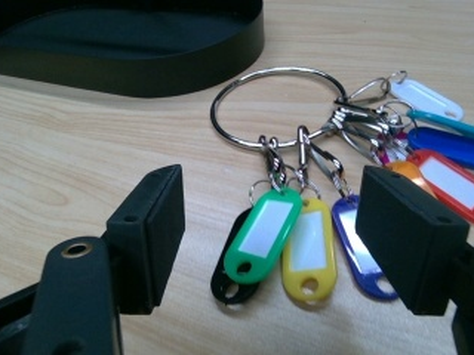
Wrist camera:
What depth would a depth sensor at the camera report for the blue tag near (471, 151)?
Options: 0.160 m | 0.290 m
0.160 m
Give the true size of the green tag near (254, 253) along its longest axis.
Options: 0.047 m | 0.070 m
0.047 m
